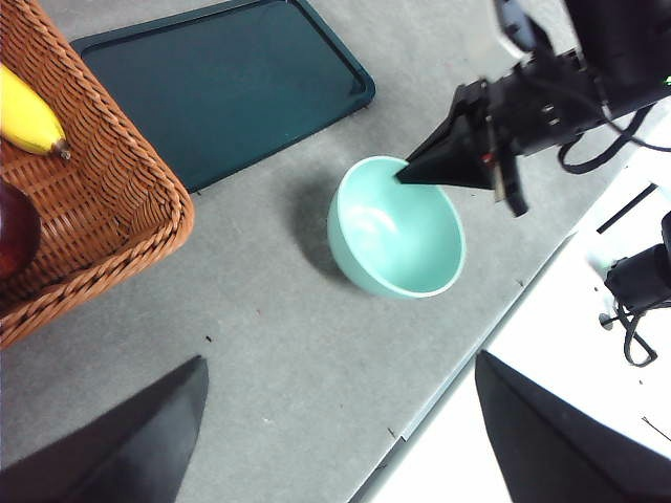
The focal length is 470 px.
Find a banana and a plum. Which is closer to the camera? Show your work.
Banana: pixel (30, 114), depth ≈ 31.5 cm
Plum: pixel (18, 231), depth ≈ 27.6 cm
Comparison: 27.6 < 31.5
Closer: plum
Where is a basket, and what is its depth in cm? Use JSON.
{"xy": [104, 220], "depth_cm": 34.7}
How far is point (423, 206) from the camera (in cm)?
42.6
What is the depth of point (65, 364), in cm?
30.8
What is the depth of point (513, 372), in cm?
10.7
